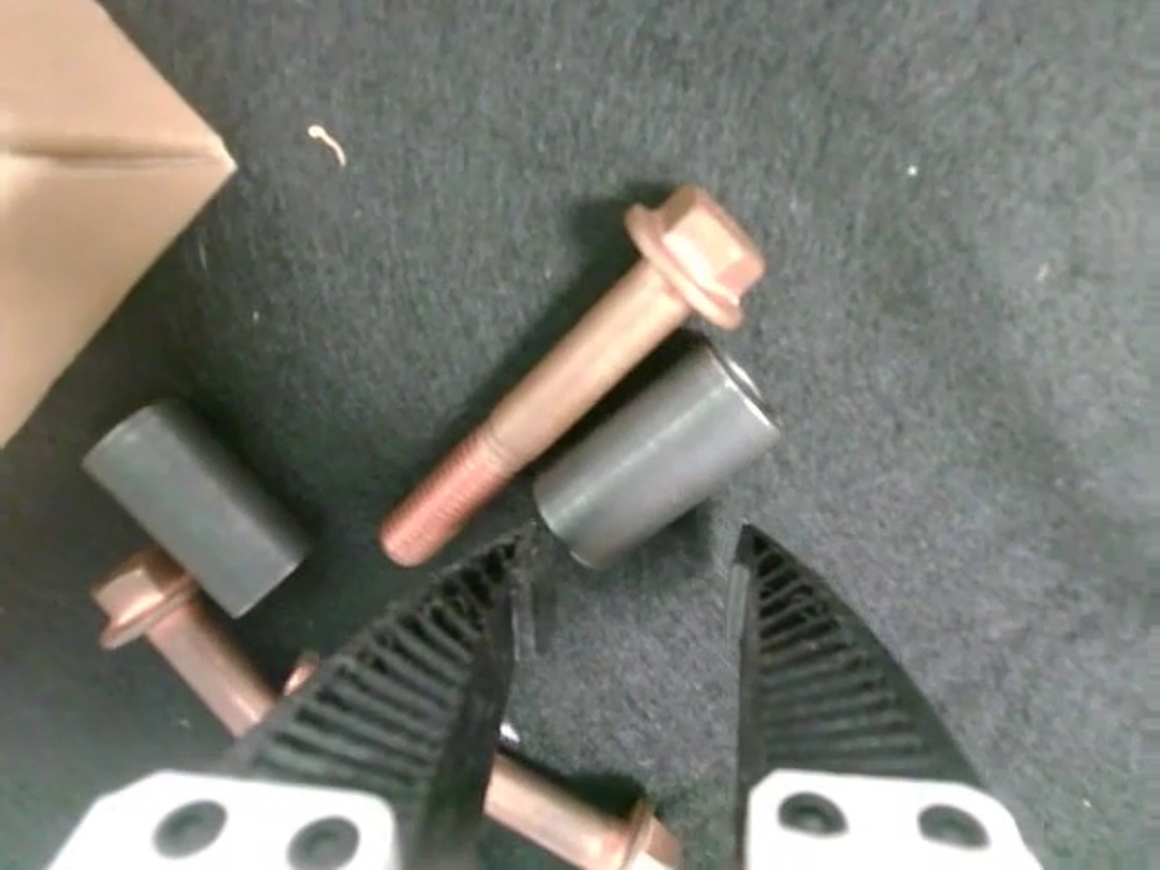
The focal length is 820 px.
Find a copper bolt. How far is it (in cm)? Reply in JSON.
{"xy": [577, 388], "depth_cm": 12.6}
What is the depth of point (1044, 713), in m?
0.13
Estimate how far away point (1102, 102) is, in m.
0.11
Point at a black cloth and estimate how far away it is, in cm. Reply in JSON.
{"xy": [943, 218], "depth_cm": 11.5}
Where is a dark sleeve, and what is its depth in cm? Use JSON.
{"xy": [657, 459], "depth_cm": 12.5}
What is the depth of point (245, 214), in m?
0.14
